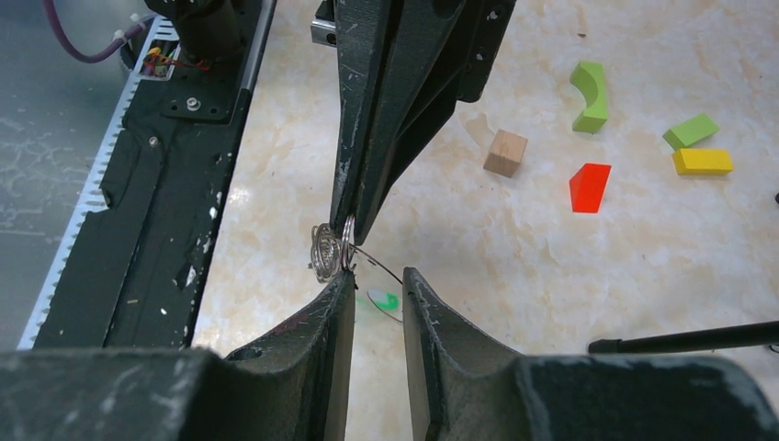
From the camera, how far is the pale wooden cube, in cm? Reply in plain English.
The pale wooden cube is at a depth of 37 cm.
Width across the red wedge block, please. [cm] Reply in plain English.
The true width of the red wedge block is 3 cm.
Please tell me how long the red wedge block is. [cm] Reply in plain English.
The object referred to as the red wedge block is roughly 5 cm long.
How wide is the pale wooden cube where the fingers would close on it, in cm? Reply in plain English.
The breadth of the pale wooden cube is about 3 cm.
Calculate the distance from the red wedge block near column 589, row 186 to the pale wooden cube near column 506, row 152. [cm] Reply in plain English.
A straight line from the red wedge block to the pale wooden cube would be 9 cm long.
